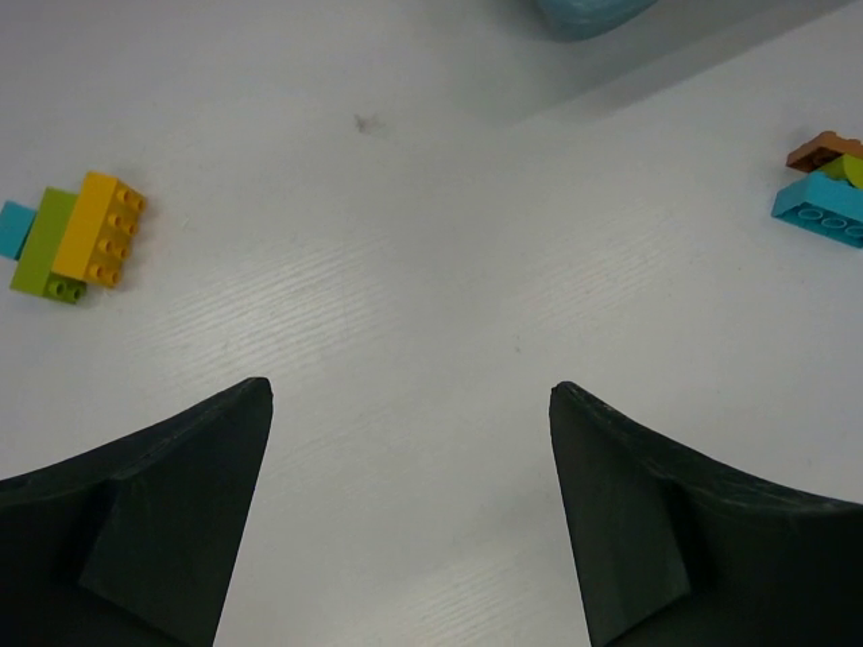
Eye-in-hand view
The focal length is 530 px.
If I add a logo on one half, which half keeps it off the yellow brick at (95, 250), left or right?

right

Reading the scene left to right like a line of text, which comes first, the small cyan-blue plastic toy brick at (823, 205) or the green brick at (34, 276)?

the green brick

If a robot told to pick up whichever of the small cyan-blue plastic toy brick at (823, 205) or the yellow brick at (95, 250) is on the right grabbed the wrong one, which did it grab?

the yellow brick

